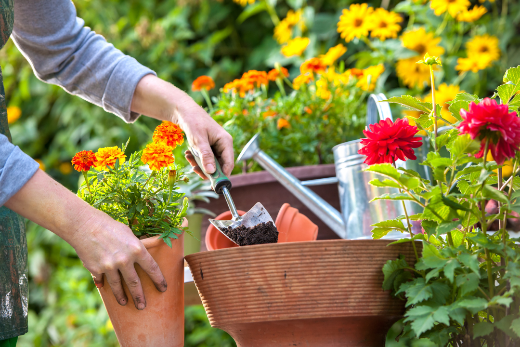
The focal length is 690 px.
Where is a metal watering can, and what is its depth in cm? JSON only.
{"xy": [347, 182], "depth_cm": 136.2}
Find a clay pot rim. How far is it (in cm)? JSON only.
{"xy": [284, 245], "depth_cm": 92.3}
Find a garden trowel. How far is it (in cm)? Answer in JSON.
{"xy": [236, 220], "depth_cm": 115.0}
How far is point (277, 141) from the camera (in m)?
1.690
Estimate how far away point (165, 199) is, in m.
1.098
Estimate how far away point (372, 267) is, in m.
0.929
